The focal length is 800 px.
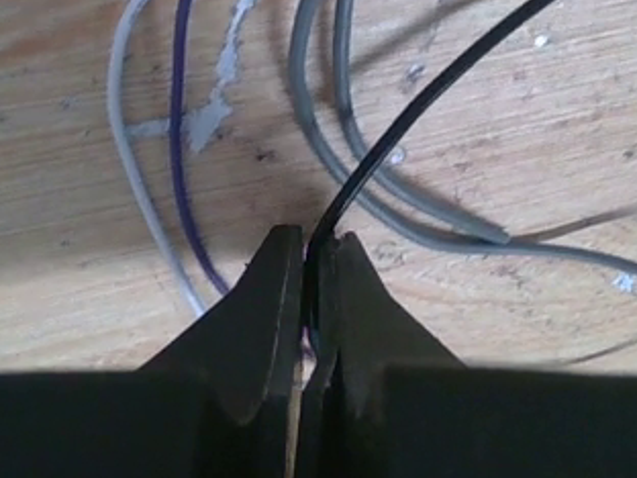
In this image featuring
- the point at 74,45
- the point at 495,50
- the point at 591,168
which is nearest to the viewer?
the point at 74,45

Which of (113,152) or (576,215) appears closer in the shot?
(113,152)

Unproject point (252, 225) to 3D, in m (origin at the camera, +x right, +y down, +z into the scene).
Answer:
(-0.012, -0.003, 0.149)

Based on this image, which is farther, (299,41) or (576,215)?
(576,215)

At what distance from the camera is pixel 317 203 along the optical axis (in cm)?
15.0

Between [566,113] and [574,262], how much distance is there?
4.3 centimetres

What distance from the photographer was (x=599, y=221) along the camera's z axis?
0.575ft

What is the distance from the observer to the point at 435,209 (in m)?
0.15

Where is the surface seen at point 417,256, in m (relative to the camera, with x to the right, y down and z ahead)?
(0.020, 0.003, 0.167)

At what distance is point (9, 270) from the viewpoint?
141mm

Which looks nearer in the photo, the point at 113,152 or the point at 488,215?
the point at 113,152

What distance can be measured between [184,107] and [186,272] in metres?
0.04

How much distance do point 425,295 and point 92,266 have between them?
7.1cm

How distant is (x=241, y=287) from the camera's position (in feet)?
0.36

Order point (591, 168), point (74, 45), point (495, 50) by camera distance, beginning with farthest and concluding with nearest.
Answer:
point (591, 168) > point (495, 50) > point (74, 45)

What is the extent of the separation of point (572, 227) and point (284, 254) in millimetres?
78

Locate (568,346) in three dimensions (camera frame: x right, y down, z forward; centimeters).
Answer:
(6.2, 2.6, 20.1)

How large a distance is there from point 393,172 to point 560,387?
117 mm

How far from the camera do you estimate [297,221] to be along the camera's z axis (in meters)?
0.15

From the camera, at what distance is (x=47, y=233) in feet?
0.45

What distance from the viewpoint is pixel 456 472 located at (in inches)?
1.29

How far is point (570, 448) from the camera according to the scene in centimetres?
3.3

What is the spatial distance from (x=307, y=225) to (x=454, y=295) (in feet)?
0.14
